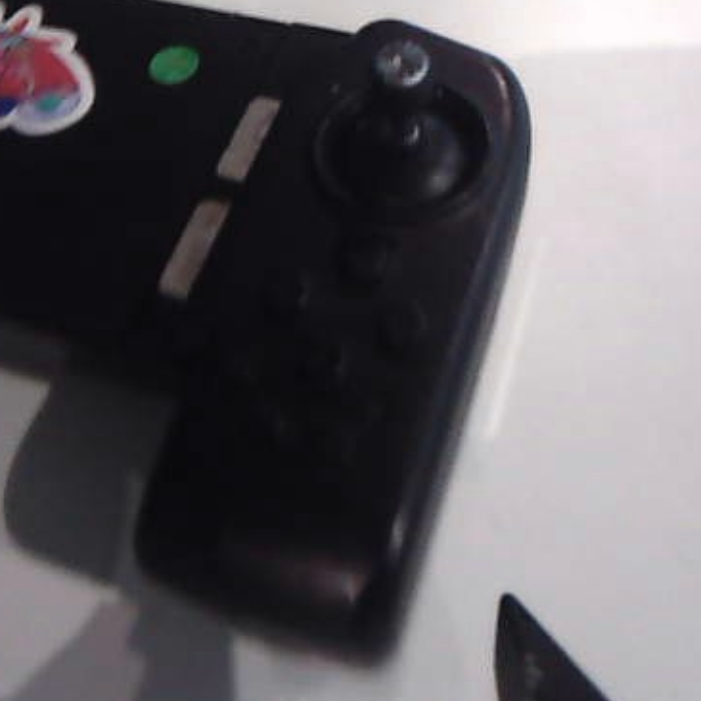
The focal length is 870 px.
Should a person facing the camera turn right to look at the green light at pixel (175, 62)?
A) no
B) yes
B
Which vertical edge of the frame is the closest one to the green light, right or left?
A) right
B) left
B
